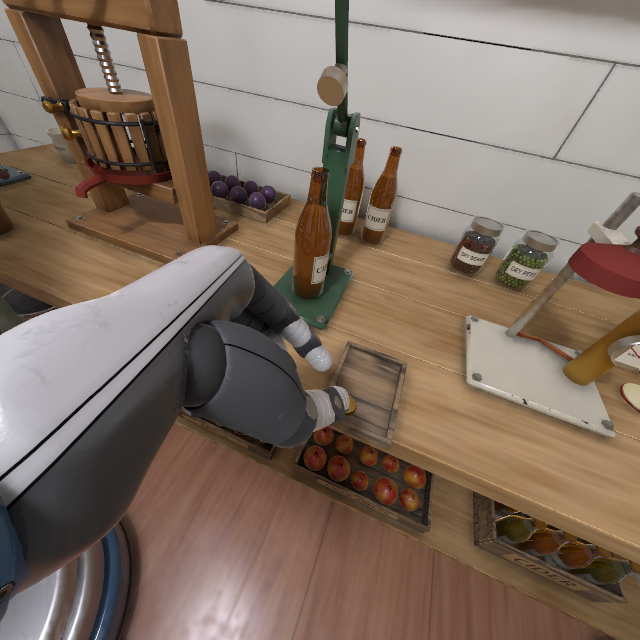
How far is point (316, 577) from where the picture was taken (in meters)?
0.88

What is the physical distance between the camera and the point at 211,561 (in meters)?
0.88

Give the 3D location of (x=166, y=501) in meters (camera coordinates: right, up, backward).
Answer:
(-0.551, -0.652, -0.974)

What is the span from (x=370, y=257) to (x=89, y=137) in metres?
0.57

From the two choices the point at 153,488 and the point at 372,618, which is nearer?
the point at 372,618

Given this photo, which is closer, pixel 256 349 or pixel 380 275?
pixel 256 349

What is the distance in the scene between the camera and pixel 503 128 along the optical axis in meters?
0.59

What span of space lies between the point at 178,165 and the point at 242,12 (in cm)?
46.3

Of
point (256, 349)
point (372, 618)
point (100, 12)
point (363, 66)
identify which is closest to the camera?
point (256, 349)

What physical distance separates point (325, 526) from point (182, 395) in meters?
1.15

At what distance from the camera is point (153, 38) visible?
1.191 ft

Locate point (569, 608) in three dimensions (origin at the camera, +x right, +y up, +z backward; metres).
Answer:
(0.693, -0.802, -0.754)

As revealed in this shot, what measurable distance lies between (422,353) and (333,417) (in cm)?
33.4

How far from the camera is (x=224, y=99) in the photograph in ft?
2.47

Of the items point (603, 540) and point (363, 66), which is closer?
point (603, 540)

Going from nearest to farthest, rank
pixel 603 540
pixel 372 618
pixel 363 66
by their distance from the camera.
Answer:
pixel 603 540 < pixel 363 66 < pixel 372 618

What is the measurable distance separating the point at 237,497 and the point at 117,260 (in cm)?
91.2

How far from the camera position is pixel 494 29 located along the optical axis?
1.659 feet

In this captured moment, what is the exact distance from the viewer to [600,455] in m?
0.38

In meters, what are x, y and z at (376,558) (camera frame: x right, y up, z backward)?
(0.194, -0.821, -0.934)

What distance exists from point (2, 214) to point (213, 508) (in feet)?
3.35

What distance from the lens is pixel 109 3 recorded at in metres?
0.36

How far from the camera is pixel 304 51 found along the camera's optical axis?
0.62 m
